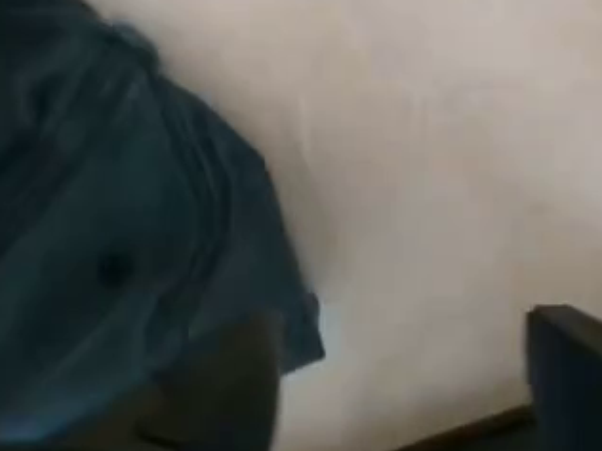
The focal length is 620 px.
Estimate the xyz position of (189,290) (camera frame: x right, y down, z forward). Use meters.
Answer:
(-0.032, 0.019, 0.180)

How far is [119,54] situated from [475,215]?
11.8 centimetres

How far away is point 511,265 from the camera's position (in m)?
0.198

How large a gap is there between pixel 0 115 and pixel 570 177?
0.169 m

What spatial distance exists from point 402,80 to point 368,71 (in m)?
0.011

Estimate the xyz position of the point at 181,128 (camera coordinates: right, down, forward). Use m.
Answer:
(-0.034, -0.028, 0.179)

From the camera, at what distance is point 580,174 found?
186 millimetres

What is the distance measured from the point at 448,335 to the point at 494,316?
1.7 centimetres

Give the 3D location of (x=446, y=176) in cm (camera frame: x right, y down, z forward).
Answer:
(4.6, -1.6, 19.2)

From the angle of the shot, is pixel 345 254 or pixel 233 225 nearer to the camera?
pixel 233 225

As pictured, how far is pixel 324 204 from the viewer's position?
200 millimetres

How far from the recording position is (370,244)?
20.2cm

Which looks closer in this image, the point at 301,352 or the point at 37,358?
the point at 37,358

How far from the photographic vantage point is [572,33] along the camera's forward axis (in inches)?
6.85

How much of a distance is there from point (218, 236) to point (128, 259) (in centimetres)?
2.6

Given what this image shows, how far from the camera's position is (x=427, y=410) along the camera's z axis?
8.62 inches

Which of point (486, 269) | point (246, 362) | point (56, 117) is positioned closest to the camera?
point (246, 362)

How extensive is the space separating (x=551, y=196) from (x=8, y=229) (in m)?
0.161

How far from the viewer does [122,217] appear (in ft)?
0.590

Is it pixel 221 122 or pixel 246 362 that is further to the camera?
pixel 221 122

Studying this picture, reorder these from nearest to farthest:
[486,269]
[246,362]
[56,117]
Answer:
[246,362]
[56,117]
[486,269]

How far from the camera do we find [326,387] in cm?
22.2

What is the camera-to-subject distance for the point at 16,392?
0.590 feet
